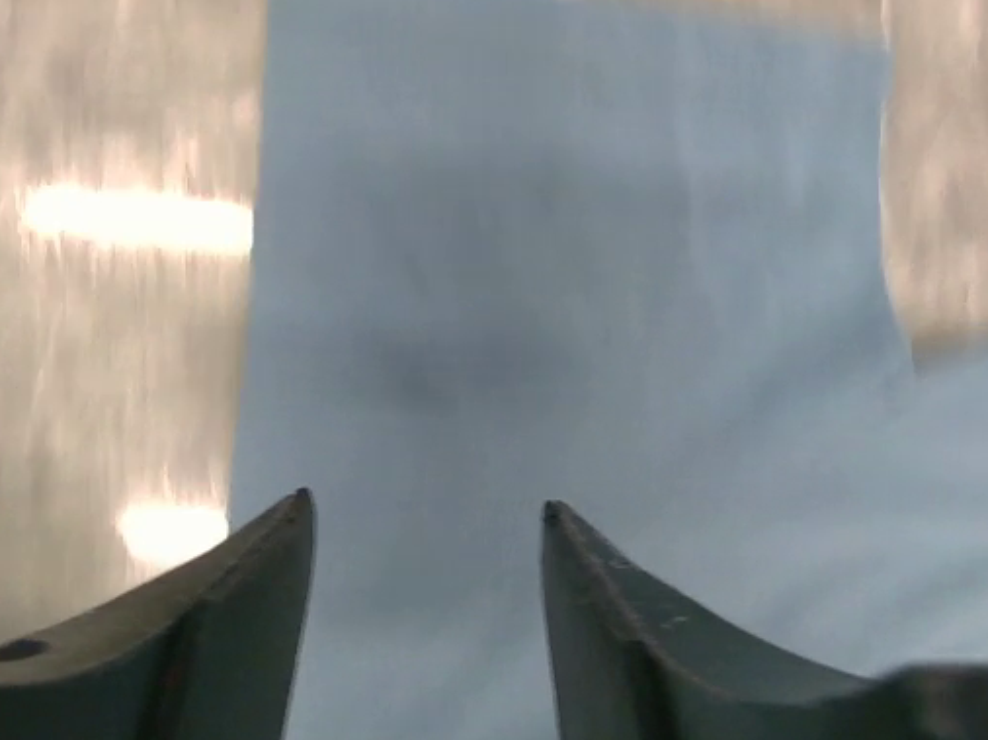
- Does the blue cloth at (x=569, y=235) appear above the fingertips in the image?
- yes
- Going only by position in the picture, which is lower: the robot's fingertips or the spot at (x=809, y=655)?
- the spot at (x=809, y=655)
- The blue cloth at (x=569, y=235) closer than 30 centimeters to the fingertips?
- yes
